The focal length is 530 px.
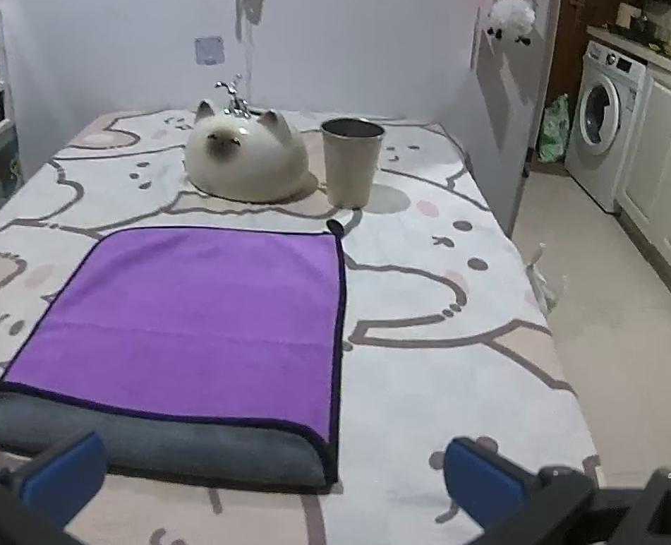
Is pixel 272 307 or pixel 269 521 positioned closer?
pixel 269 521

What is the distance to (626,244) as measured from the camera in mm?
2280

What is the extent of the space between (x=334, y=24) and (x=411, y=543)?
906 mm

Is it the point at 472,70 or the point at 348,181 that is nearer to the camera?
the point at 348,181

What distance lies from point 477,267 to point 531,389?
0.19 metres

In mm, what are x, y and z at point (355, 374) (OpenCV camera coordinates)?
(17, 87, 443)

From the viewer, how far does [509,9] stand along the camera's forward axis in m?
0.85

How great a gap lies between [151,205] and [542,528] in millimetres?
672

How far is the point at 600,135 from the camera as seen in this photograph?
99.02 inches

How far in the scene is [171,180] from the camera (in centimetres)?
73.4

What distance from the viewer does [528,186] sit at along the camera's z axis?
271.6cm

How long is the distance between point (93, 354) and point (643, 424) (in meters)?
1.54

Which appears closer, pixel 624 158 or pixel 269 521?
pixel 269 521

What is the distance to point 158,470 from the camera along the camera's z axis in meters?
0.33

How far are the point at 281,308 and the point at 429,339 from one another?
144 millimetres

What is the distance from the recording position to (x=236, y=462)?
0.34 metres

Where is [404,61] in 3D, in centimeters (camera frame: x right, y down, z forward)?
(14.3, -41.7, 97.6)

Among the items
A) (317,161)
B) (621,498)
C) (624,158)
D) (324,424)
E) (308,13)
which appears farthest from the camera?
(624,158)

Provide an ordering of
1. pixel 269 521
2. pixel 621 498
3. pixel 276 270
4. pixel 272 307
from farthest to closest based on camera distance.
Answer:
pixel 276 270, pixel 272 307, pixel 269 521, pixel 621 498

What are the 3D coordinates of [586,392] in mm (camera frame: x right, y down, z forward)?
(781, 347, 1454)

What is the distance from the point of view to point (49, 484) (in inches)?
3.70

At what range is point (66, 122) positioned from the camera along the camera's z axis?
3.385 ft

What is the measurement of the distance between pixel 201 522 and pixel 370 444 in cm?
13.9
